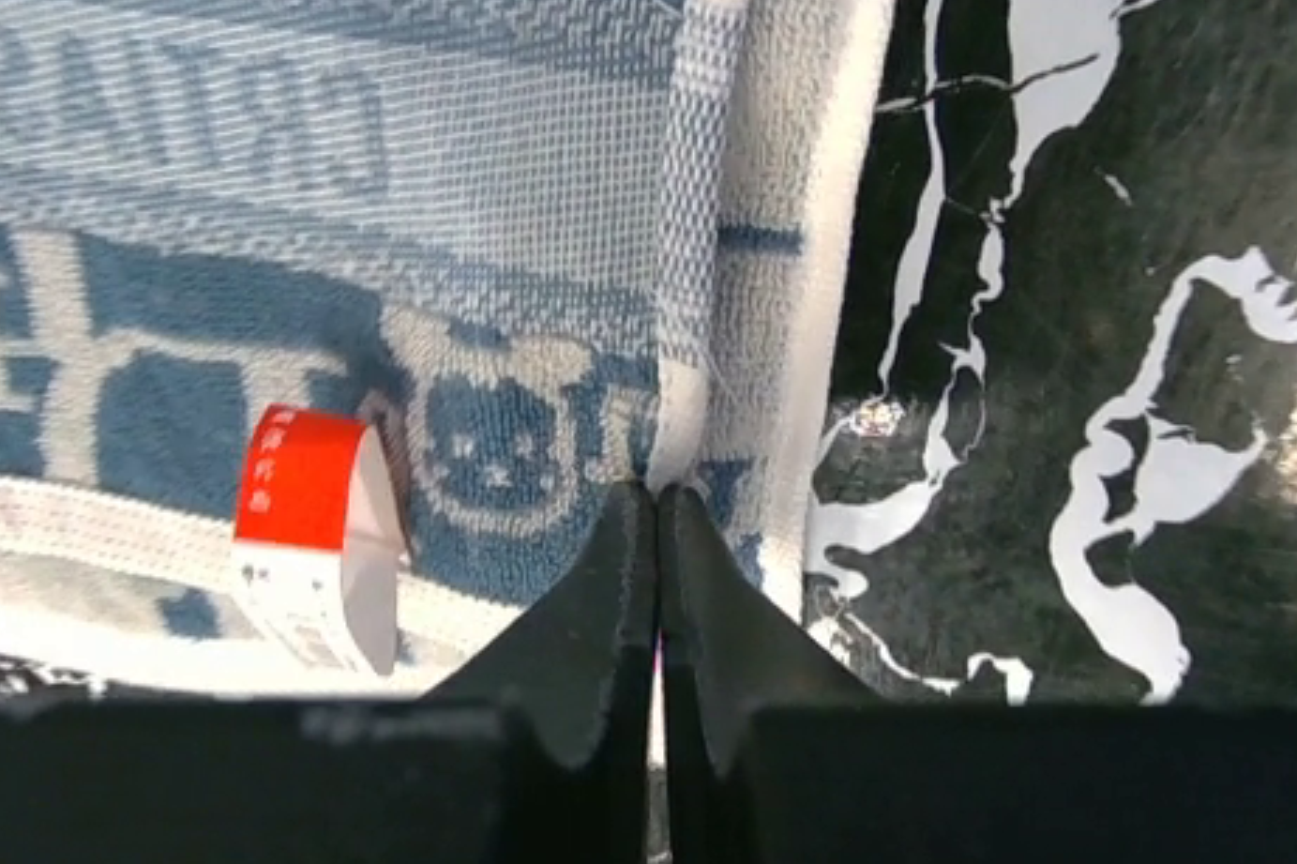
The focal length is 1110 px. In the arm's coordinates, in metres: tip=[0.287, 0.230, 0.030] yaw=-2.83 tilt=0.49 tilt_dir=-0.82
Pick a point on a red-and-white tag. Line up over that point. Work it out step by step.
Red-and-white tag: at (316, 527)
Where the gripper would land: (680, 459)
Error right in the image ≈ -0.046 m
Error up in the image ≈ -0.003 m
Image right, in the arm's axes = (cos(yaw), sin(yaw)) = (cos(-2.83), sin(-2.83)) = (-0.952, -0.307)
Image up, in the arm's axes = (-sin(yaw), cos(yaw)) = (0.307, -0.952)
Move = error right · image right + error up · image up = -0.046 · (-0.952, -0.307) + (-0.003) · (0.307, -0.952) = (0.043, 0.017) m
New position = tip + move = (0.287, 0.230) + (0.043, 0.017) = (0.330, 0.247) m
Length of the move = √(0.043² + 0.017²) = 0.046 m
Already lined up (within 0.02 m)? 0.046 ≥ 0.02, so no
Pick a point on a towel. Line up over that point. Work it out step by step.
Towel: at (386, 54)
Where the gripper would land: (680, 459)
Error right in the image ≈ -0.038 m
Error up in the image ≈ 0.058 m
Image right, in the arm's axes = (cos(yaw), sin(yaw)) = (cos(-2.83), sin(-2.83)) = (-0.952, -0.307)
Image up, in the arm's axes = (-sin(yaw), cos(yaw)) = (0.307, -0.952)
Move = error right · image right + error up · image up = -0.038 · (-0.952, -0.307) + 0.058 · (0.307, -0.952) = (0.054, -0.044) m
New position = tip + move = (0.287, 0.230) + (0.054, -0.044) = (0.341, 0.186) m
Length of the move = √(0.054² + (-0.044)²) = 0.070 m
Already lined up (within 0.02 m)? 0.070 ≥ 0.02, so no
